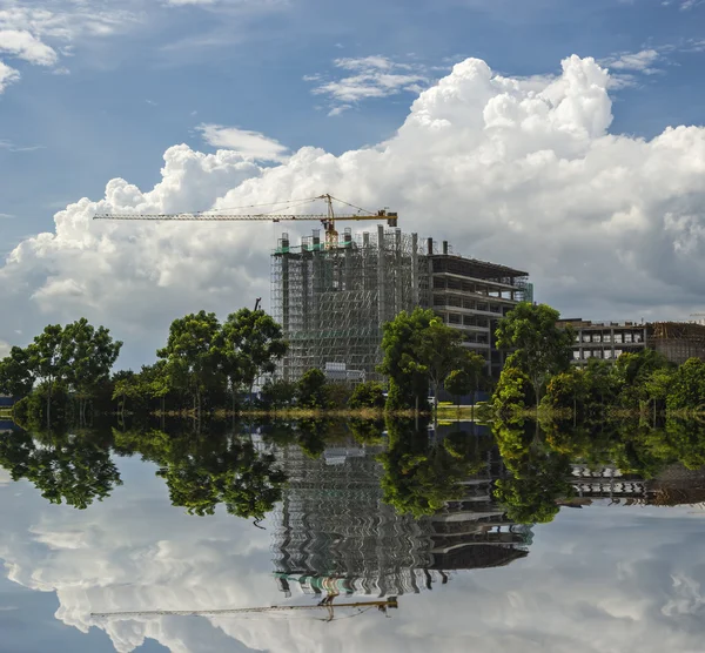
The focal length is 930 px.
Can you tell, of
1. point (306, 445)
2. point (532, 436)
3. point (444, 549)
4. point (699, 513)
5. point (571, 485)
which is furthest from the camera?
point (532, 436)

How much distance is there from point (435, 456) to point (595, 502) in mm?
15684

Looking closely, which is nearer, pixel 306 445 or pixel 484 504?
pixel 484 504

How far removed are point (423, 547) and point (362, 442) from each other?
33709mm

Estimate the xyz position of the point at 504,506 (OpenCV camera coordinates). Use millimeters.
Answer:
(3403, 4034, 20844)

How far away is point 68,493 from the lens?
83.6 feet

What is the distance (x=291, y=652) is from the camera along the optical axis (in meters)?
10.5

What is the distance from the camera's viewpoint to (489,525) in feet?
59.4

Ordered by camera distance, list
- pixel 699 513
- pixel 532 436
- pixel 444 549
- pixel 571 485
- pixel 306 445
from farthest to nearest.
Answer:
pixel 532 436
pixel 306 445
pixel 571 485
pixel 699 513
pixel 444 549

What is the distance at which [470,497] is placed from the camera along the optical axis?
22.6m

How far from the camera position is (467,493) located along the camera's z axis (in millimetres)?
23344

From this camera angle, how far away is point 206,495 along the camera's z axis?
24453mm

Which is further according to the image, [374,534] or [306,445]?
[306,445]

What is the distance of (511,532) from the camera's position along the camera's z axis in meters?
17.5

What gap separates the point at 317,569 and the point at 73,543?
581 centimetres

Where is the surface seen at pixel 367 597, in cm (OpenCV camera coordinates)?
(20, 362, 1245)

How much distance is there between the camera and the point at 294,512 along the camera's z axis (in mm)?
20547

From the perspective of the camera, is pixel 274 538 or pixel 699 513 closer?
pixel 274 538

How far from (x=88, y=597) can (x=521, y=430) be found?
2110 inches

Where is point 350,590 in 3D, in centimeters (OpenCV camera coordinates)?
(-2, 362, 1280)

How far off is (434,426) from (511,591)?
59.7 metres

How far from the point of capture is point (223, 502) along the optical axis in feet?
74.8

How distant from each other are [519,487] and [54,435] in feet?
151
